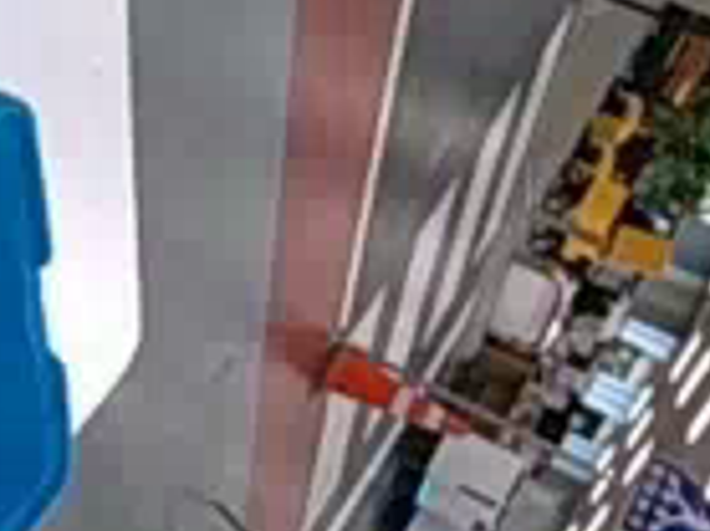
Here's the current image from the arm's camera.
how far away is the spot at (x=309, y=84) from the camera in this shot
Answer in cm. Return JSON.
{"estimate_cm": 336.4}
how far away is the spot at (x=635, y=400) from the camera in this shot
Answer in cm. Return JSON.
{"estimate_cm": 965.1}
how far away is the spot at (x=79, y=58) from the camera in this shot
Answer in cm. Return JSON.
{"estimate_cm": 62.6}
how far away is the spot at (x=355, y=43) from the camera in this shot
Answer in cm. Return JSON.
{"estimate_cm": 358.3}
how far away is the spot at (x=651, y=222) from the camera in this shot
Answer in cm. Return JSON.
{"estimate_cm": 1028.1}
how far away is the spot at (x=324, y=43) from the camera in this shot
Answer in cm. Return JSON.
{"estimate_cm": 333.0}
